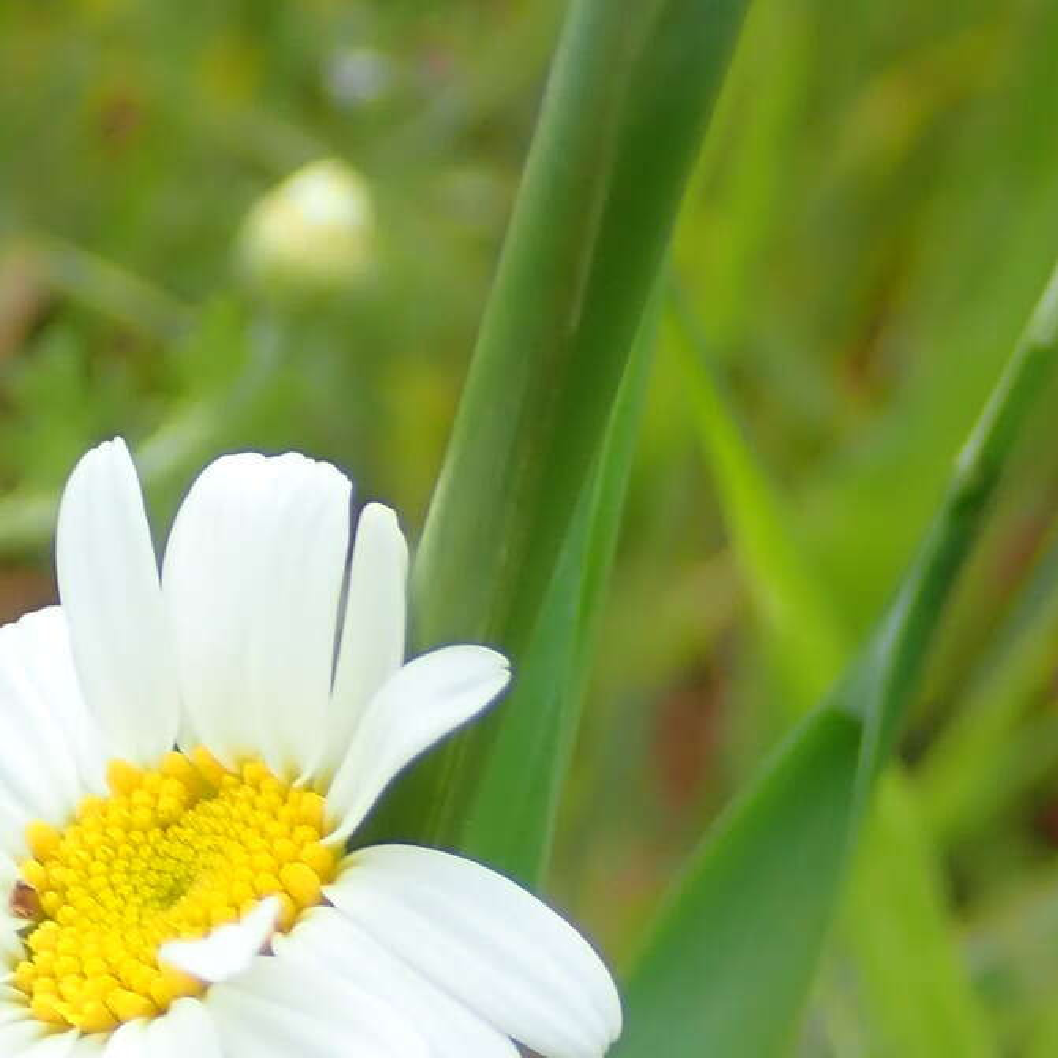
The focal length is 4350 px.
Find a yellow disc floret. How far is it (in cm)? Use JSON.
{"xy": [158, 882], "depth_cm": 13.9}
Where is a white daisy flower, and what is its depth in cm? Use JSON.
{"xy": [145, 864], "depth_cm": 13.9}
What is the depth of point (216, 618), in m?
0.139
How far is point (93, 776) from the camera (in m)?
0.144
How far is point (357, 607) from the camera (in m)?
0.134
